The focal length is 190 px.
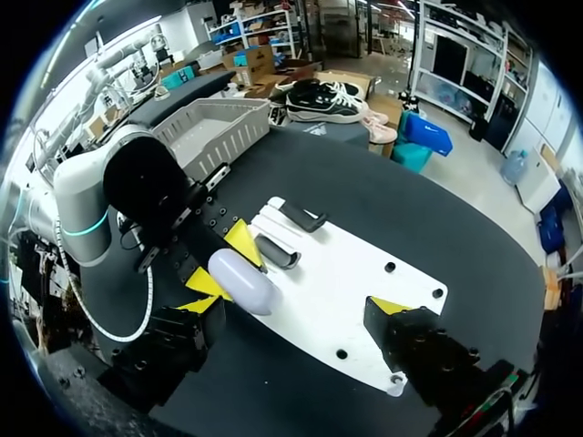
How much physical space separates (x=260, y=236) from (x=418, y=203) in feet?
0.840

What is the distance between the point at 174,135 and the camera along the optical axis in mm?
473

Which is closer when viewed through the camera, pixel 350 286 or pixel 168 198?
pixel 168 198

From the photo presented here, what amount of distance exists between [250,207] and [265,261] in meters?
0.102

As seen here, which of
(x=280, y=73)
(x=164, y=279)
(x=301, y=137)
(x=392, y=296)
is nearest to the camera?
(x=392, y=296)

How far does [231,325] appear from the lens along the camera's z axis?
8.58 inches

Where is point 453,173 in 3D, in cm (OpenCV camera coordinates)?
(140.9, -49.4, 123.5)

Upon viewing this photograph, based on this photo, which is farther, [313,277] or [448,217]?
[448,217]

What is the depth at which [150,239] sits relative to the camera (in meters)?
0.135

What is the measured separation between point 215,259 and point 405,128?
4.386 feet

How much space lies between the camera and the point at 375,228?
260mm

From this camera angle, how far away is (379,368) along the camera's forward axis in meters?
0.164

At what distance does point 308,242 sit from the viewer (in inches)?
10.04

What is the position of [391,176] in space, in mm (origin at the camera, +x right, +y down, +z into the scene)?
(172, -94, 306)

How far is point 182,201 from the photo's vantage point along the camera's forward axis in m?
0.146

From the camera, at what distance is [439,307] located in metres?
0.185

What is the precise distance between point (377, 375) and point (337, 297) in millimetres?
115

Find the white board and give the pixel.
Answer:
[345,282]
